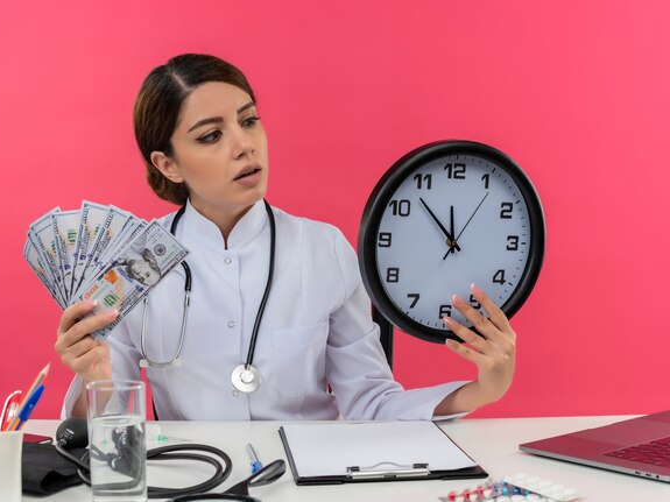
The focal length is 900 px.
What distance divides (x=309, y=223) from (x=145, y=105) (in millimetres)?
475

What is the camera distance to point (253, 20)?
3406mm

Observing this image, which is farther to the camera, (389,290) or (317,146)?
(317,146)

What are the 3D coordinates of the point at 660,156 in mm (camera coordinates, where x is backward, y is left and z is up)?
(-3673, -1333, 387)

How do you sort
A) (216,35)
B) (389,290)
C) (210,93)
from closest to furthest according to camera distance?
1. (389,290)
2. (210,93)
3. (216,35)

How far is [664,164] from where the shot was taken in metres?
3.68

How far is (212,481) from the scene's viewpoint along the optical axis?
4.27 feet

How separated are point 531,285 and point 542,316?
2.06 metres

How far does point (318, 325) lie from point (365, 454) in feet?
2.05

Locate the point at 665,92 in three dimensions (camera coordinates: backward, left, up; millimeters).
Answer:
(-3671, -1356, 649)

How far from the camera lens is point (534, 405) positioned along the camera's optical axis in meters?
3.70

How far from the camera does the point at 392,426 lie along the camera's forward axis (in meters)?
1.67

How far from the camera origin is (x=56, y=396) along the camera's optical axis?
3518mm

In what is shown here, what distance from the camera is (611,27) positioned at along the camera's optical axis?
3.63 m

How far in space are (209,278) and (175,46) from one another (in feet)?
5.29

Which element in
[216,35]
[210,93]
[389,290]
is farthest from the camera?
[216,35]

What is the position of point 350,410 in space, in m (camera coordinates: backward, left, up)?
(-2.06, -0.03, -0.37)

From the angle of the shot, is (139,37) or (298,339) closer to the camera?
(298,339)

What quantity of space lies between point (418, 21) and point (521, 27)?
1.38ft

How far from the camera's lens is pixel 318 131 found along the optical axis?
11.4 ft

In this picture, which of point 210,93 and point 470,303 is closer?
point 470,303

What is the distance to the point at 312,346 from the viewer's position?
204 cm

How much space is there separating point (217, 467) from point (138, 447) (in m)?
0.24
